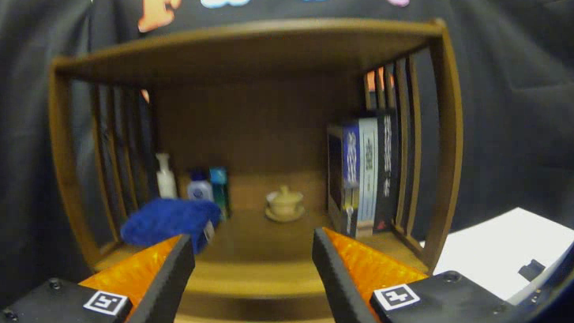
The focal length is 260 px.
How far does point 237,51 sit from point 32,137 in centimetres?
98.4

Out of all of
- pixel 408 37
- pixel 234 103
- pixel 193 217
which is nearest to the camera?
pixel 408 37

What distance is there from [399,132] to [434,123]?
31.72 inches

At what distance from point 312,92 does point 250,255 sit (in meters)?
0.49

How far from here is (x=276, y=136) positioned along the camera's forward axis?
0.71 m

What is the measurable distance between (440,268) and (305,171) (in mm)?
484

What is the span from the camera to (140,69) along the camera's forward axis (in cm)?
37.9

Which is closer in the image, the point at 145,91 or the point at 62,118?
the point at 62,118

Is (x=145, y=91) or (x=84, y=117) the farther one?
(x=84, y=117)

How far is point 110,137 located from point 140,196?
18.9cm

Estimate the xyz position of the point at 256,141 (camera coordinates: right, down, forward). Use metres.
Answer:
(-0.084, -0.062, 0.709)

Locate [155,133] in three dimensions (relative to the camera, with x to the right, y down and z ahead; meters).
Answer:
(-0.357, -0.083, 0.641)

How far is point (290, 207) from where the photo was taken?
627mm

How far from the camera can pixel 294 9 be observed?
1.04 metres

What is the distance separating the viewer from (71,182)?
31.1 centimetres

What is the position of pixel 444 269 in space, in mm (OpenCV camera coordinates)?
(375, 300, 471)

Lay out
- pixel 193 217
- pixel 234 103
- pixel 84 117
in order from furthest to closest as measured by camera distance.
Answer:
pixel 84 117, pixel 234 103, pixel 193 217

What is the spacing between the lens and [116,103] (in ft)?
1.57

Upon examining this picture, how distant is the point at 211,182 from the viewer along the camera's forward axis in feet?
2.14

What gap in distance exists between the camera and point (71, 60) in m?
0.26

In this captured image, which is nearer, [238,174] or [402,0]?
[238,174]

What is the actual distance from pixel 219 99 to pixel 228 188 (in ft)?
0.96

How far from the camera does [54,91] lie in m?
0.27
